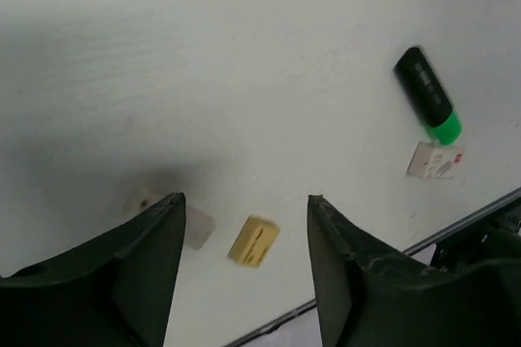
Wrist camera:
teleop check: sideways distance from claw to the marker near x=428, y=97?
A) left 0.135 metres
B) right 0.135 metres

B)

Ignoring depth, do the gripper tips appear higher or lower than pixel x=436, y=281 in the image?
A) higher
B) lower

A)

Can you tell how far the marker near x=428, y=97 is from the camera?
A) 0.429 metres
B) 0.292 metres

B)

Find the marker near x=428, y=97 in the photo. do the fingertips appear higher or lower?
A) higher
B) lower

B)

